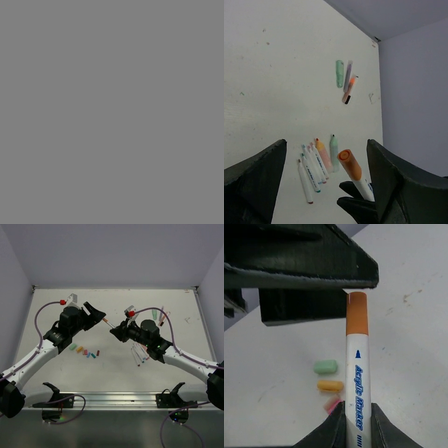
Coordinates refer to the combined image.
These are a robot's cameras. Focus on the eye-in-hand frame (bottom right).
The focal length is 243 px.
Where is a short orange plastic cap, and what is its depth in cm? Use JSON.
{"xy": [357, 312], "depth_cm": 13.6}
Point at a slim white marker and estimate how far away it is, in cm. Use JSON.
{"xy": [358, 421], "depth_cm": 11.3}
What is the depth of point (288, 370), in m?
0.474
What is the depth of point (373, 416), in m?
0.118
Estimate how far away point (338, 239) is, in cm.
12.1
